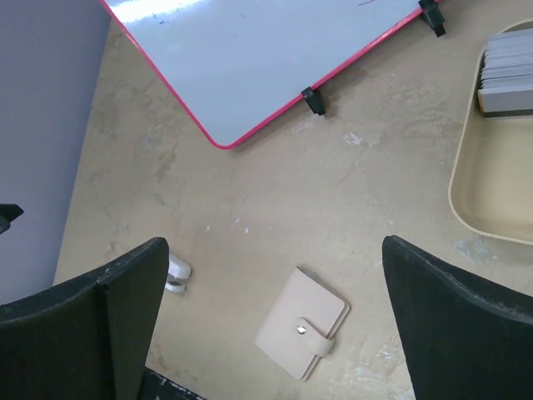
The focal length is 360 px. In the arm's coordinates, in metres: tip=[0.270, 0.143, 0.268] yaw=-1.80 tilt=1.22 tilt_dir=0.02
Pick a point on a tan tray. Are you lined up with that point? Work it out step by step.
Tan tray: pixel (532, 158)
Going straight down, the gripper lands at: (420, 274)
Error right in the picture ≈ 0.108 m
Error up in the picture ≈ 0.098 m
Picture right, in the arm's axes = (cos(yaw), sin(yaw)) = (cos(-1.80), sin(-1.80)) = (-0.227, -0.974)
Picture up, in the arm's axes = (-sin(yaw), cos(yaw)) = (0.974, -0.227)
Move = error right × picture right + error up × picture up = 0.108 × (-0.227, -0.974) + 0.098 × (0.974, -0.227) = (0.071, -0.127) m
Target = tip + move = (0.270, 0.143) + (0.071, -0.127) = (0.341, 0.016) m
Distance to move = √(0.071² + (-0.127)²) = 0.145 m
Lined up (within 0.02 m)? 0.145 ≥ 0.02, so no
